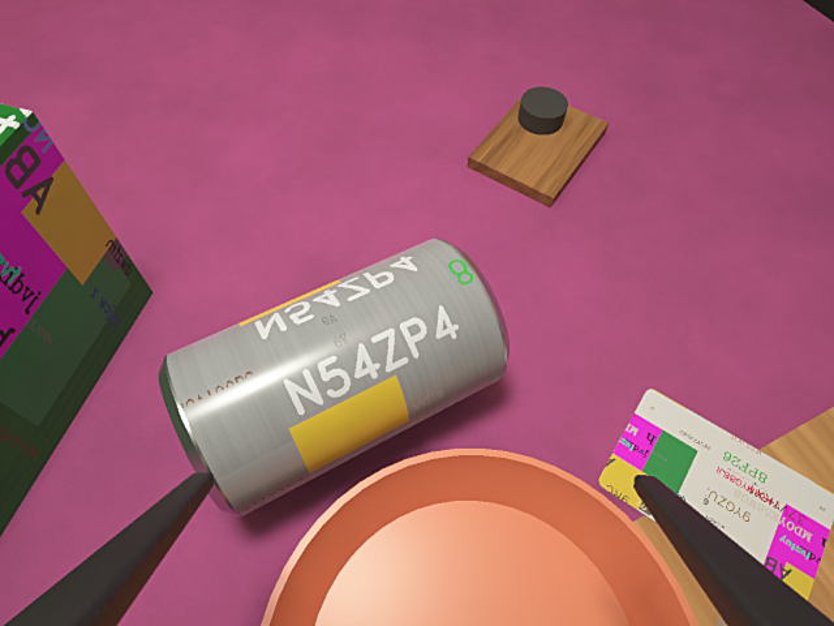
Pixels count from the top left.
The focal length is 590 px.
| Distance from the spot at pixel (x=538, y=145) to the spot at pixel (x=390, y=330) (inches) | 7.2in |
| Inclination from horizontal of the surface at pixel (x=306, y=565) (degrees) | 67° |
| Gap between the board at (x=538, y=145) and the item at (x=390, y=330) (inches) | 3.5in |
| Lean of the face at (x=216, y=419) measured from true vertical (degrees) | 69° |
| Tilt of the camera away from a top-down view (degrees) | 31° |
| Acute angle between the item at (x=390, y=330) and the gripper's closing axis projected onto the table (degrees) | 30° |
